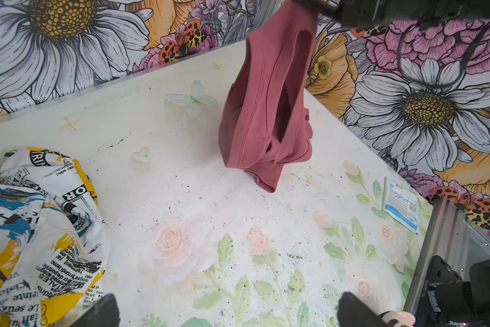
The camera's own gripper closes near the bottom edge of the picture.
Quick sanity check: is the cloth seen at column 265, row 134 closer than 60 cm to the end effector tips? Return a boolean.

true

